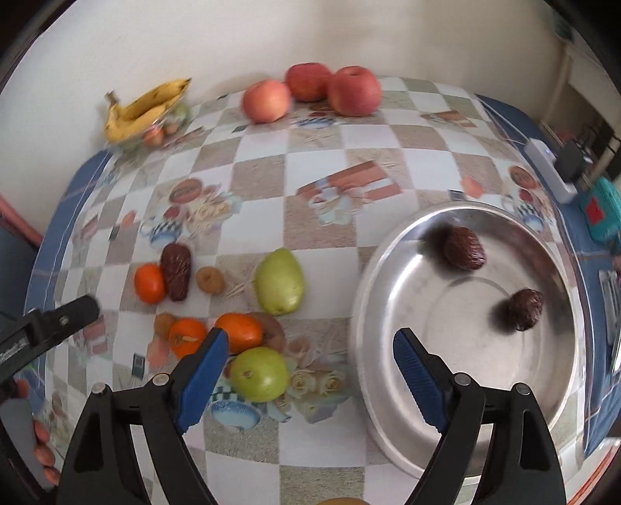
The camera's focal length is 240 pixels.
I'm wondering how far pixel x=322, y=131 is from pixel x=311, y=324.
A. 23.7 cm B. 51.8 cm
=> A
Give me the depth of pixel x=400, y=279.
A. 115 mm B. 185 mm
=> B
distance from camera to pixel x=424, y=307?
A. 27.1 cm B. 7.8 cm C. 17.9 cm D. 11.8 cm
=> C
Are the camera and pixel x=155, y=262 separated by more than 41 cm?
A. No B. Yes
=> A
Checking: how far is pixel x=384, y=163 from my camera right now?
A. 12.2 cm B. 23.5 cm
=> B
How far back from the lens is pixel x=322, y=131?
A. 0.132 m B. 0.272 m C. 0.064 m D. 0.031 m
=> B
